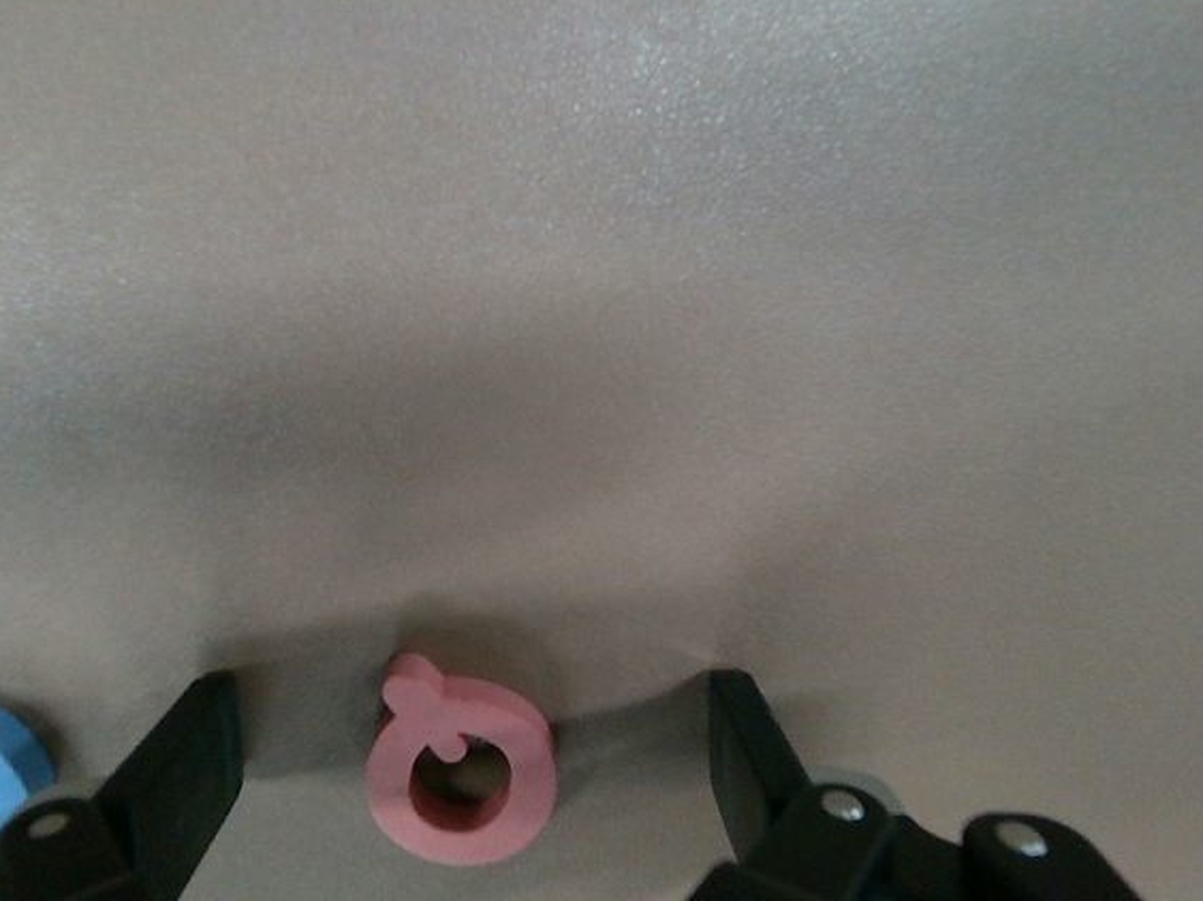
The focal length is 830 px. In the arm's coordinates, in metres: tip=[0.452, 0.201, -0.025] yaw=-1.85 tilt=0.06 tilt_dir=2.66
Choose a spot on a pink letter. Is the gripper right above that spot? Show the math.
Pink letter: at (464, 784)
Where the gripper would land: (476, 692)
Gap right in the image ~ -0.001 m
Gap up in the image ~ -0.007 m
Image right, in the arm's axes = (cos(yaw), sin(yaw)) = (cos(-1.85), sin(-1.85)) = (-0.276, -0.961)
Image up, in the arm's axes = (-sin(yaw), cos(yaw)) = (0.961, -0.276)
Move = gap right * image right + gap up * image up = -0.001 * (-0.276, -0.961) + (-0.007) * (0.961, -0.276) = (-0.006, 0.003) m
Goal = tip + move = (0.452, 0.201) + (-0.006, 0.003) = (0.446, 0.204) m
Distance to move = sqrt((-0.006)**2 + 0.003**2) = 0.007 m
Lined up (within 0.02 m)? 0.007 < 0.02, so yes
